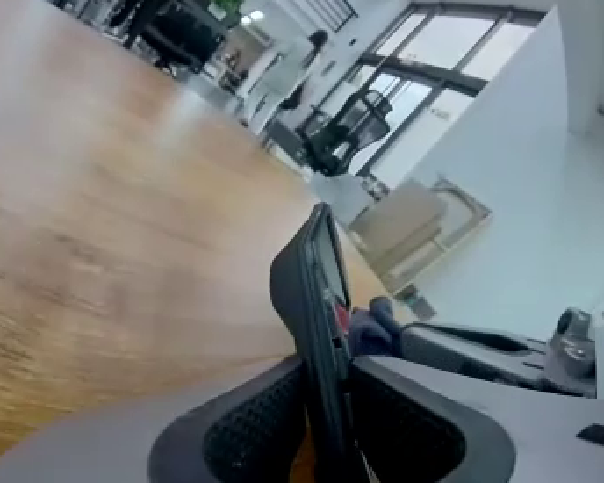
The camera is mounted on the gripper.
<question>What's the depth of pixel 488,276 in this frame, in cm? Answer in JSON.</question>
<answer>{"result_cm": 207.1}</answer>
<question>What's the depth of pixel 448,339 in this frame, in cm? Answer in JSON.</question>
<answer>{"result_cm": 17.2}</answer>
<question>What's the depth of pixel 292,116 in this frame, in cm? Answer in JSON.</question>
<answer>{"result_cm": 510.7}</answer>
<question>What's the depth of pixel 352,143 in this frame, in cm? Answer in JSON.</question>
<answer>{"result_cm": 220.3}</answer>
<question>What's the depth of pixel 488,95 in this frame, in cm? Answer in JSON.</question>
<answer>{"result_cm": 247.9}</answer>
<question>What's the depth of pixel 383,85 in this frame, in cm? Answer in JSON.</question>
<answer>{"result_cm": 423.0}</answer>
